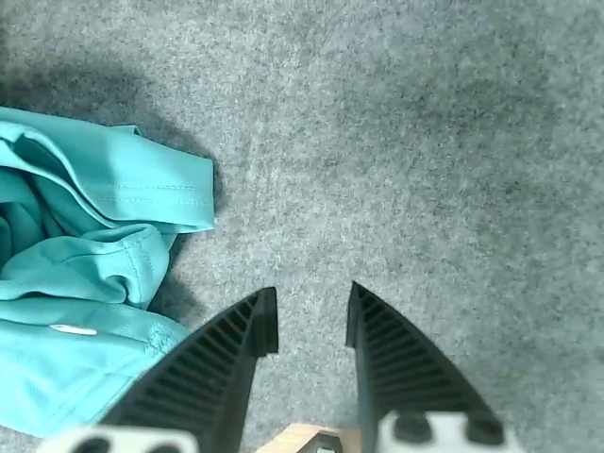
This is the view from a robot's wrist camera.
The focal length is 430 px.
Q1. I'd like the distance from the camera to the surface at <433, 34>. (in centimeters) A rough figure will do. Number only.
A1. 20

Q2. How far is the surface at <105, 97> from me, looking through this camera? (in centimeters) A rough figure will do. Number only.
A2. 21

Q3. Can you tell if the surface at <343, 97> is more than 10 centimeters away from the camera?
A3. yes

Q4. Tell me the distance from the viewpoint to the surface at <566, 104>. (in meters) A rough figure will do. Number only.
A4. 0.20

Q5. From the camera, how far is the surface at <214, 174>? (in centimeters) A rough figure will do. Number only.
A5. 21

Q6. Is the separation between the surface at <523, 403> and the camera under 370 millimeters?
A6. yes

